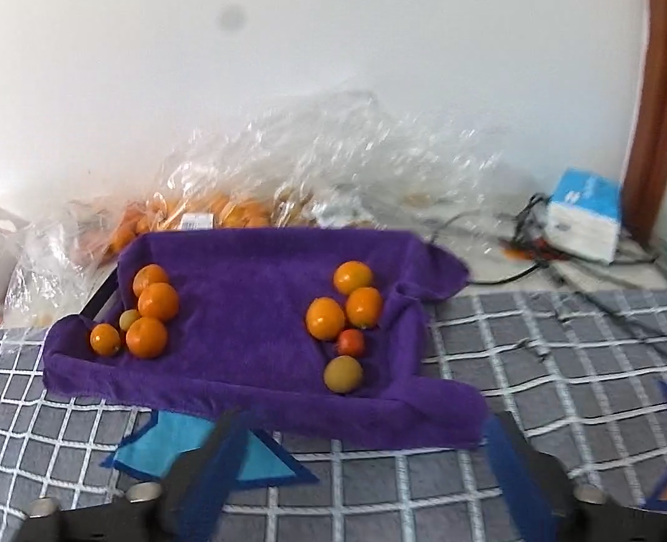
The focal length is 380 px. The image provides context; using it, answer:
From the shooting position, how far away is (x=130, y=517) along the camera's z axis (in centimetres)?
6.1

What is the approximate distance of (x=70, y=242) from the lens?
417 millimetres

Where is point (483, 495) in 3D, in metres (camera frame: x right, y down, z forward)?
(0.092, 0.138, 0.196)

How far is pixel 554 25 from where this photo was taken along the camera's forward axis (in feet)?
1.22

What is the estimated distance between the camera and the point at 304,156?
46.7 cm

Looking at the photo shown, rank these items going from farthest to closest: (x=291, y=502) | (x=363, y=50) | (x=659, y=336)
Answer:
(x=363, y=50) → (x=659, y=336) → (x=291, y=502)

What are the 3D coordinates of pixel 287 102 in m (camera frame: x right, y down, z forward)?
(-0.063, -0.221, 0.469)

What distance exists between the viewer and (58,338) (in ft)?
0.98

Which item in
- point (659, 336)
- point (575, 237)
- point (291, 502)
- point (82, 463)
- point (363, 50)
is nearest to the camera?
point (291, 502)

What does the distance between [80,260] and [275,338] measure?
295 millimetres

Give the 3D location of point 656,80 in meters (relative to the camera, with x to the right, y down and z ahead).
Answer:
(0.437, -0.290, 0.347)

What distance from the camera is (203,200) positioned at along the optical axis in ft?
1.55

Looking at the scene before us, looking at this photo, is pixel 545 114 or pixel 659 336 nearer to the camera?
pixel 659 336

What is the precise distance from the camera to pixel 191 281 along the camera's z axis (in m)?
0.40

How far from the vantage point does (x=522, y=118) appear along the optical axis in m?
0.46

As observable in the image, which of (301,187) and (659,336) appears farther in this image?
(301,187)

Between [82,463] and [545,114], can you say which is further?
[545,114]

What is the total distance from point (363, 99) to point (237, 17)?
0.670 ft

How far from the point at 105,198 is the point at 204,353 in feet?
1.13

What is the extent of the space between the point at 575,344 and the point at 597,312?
0.06 meters

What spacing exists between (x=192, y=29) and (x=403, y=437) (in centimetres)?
53.0

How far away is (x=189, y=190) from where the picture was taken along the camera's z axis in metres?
0.48

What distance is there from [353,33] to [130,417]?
1.575 feet
